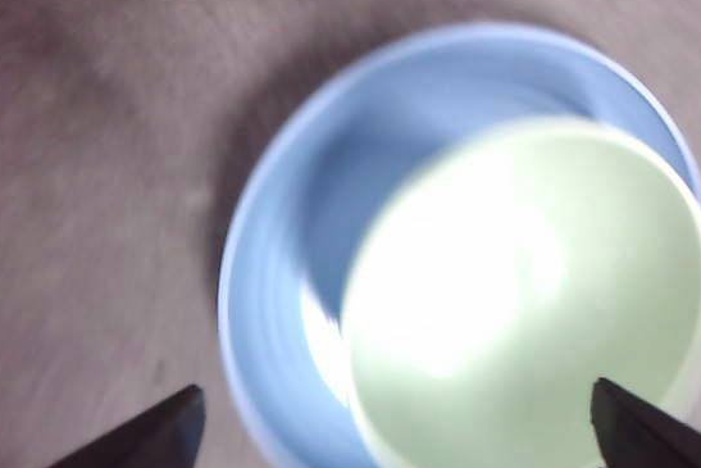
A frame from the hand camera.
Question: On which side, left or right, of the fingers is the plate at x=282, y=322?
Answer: left

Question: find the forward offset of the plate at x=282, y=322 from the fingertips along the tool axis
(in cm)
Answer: 9.0

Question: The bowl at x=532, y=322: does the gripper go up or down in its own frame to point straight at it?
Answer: down

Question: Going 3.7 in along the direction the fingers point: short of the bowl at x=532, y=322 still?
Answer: yes

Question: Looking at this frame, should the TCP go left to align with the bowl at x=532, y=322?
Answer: no

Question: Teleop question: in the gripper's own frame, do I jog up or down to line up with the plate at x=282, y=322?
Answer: down

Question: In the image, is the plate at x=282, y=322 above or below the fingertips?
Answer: above

